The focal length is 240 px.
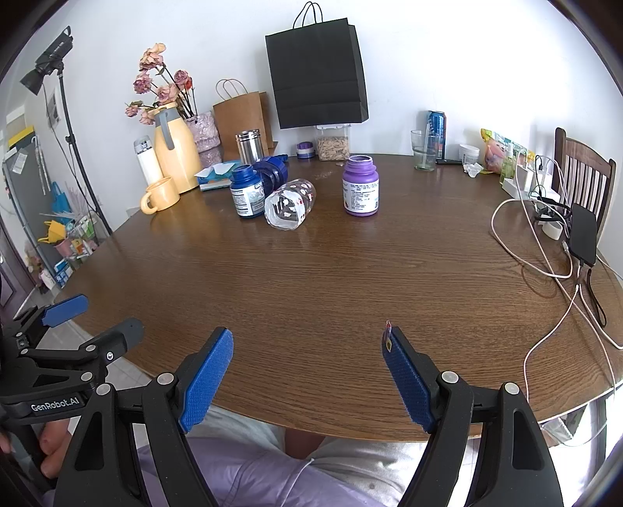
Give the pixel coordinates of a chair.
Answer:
(584, 176)

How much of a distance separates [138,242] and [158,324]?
33.6 centimetres

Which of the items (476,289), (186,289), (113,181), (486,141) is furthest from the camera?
(113,181)

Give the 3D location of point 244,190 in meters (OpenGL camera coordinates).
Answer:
(-0.118, 0.137, -0.426)

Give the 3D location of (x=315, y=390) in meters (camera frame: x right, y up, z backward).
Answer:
(0.007, -0.116, -0.199)

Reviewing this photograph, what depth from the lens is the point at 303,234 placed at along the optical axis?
0.398m

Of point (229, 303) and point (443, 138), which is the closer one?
point (229, 303)

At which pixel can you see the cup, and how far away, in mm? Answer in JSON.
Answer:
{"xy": [290, 203], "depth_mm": 382}

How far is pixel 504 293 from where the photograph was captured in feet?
0.777

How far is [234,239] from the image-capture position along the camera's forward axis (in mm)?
424

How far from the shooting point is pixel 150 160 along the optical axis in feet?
1.997

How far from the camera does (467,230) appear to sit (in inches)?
13.75

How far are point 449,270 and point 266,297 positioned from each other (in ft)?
0.814

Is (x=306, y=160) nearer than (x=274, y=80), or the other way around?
(x=274, y=80)

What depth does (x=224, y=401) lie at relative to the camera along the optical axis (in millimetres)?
198

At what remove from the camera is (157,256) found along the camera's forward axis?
1.427ft

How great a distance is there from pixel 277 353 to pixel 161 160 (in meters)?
0.743

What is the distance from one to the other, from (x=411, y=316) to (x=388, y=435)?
0.431 ft

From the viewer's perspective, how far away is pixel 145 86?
0.538 meters

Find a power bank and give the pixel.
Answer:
(583, 234)
